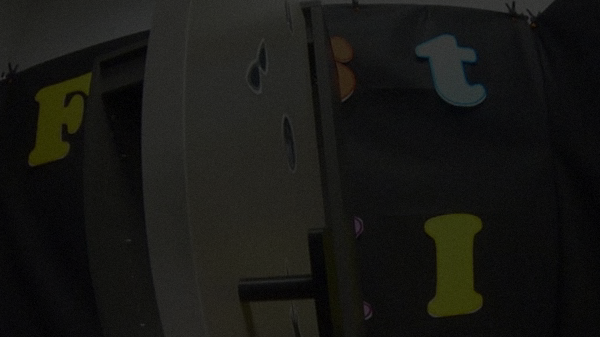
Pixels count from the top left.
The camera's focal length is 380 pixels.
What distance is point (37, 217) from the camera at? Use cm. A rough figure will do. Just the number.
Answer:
84
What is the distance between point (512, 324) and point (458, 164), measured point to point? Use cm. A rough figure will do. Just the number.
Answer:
55
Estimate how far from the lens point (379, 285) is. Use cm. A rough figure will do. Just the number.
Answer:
88
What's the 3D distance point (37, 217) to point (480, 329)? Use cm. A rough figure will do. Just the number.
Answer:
128
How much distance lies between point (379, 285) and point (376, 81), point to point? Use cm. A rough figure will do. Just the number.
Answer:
61
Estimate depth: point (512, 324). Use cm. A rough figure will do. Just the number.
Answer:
84
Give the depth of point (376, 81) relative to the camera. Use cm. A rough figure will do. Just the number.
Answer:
98
